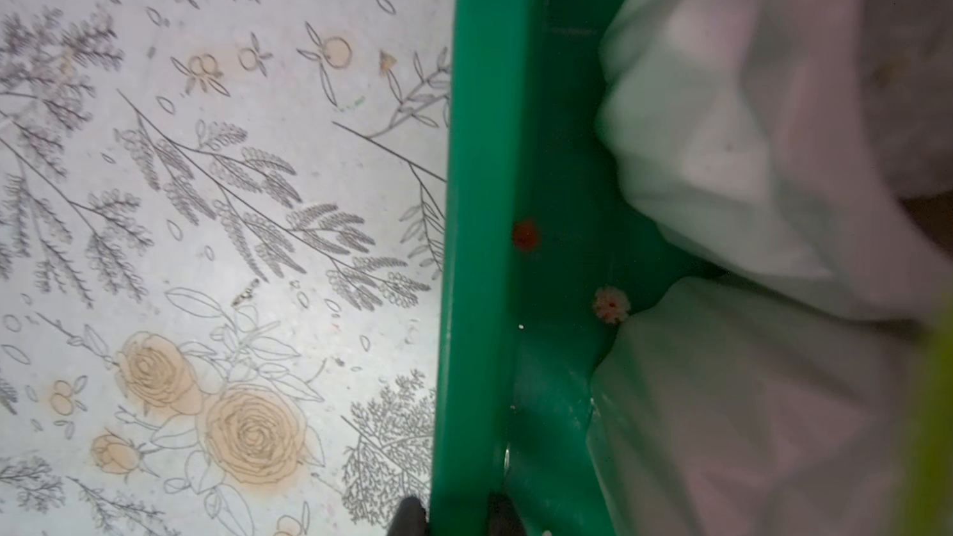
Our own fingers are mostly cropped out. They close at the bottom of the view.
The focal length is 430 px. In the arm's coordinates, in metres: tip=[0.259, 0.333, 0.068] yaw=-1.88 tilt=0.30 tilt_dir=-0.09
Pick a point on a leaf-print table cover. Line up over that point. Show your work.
Leaf-print table cover: pixel (150, 91)
Going straight down, the gripper lands at: (455, 526)
Gap right in the image ≈ -0.100 m
Gap up in the image ≈ 0.097 m
Image right, in the arm's axes = (cos(yaw), sin(yaw)) = (cos(-1.88), sin(-1.88)) = (-0.304, -0.953)
Image up, in the arm's axes = (-sin(yaw), cos(yaw)) = (0.953, -0.304)
Move = gap right × image right + gap up × image up = -0.100 × (-0.304, -0.953) + 0.097 × (0.953, -0.304) = (0.123, 0.066) m
Target = tip + move = (0.259, 0.333) + (0.123, 0.066) = (0.382, 0.399) m
Length of the move = √(0.123² + 0.066²) = 0.140 m
Lined up already (within 0.02 m)? 0.140 ≥ 0.02, so no
